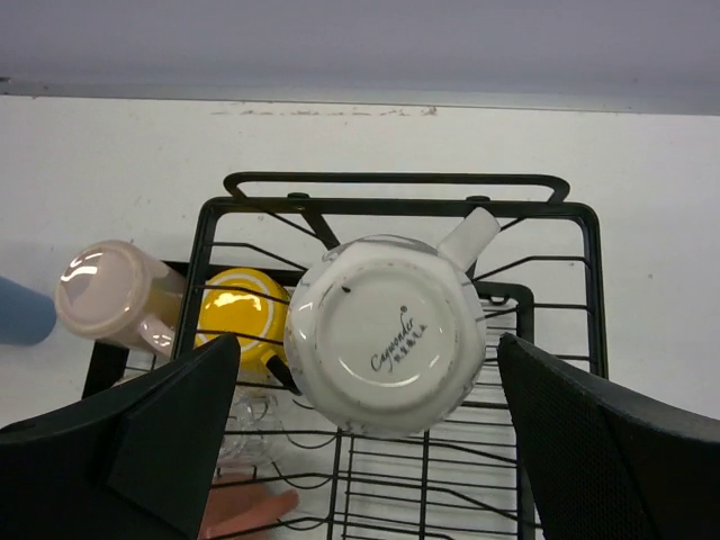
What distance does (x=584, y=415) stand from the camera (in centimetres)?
8.8

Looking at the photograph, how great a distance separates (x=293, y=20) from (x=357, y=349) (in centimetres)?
46.5

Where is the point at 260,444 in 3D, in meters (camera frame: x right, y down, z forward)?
(-0.106, 0.163, 0.429)

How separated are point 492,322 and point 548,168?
0.19 m

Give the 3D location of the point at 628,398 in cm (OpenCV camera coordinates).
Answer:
(5.2, 2.5, 8.9)

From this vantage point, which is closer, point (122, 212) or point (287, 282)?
point (287, 282)

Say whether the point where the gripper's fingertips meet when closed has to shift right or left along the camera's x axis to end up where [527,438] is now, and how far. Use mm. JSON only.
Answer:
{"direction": "right", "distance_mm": 45}

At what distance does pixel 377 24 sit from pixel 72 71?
0.45 meters

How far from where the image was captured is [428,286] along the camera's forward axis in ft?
0.46

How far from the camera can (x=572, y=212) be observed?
0.22 metres

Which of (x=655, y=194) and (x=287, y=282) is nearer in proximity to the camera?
(x=287, y=282)

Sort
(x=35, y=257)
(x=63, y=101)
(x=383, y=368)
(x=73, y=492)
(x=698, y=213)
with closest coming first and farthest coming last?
(x=73, y=492) < (x=383, y=368) < (x=698, y=213) < (x=35, y=257) < (x=63, y=101)

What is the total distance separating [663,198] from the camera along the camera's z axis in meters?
0.46

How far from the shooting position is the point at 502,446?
0.41m

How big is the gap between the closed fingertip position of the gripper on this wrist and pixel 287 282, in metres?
0.27

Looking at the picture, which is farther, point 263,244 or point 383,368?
point 263,244

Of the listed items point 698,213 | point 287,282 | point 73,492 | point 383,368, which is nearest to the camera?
point 73,492

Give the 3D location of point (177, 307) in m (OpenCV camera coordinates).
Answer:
(-0.170, 0.027, 0.390)

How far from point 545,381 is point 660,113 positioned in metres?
0.53

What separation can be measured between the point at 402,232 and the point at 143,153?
0.36 metres

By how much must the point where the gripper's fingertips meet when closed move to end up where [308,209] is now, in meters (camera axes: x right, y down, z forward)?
(-0.031, -0.055, 0.093)

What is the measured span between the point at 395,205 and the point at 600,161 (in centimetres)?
35.9

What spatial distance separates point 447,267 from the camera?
0.476ft

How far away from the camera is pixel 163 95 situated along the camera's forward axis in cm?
60.3

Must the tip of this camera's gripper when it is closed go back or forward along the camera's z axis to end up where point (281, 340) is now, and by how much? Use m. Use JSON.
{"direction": "forward", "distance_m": 0.218}

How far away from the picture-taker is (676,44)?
1.463ft

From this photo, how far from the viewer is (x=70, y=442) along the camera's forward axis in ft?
0.22
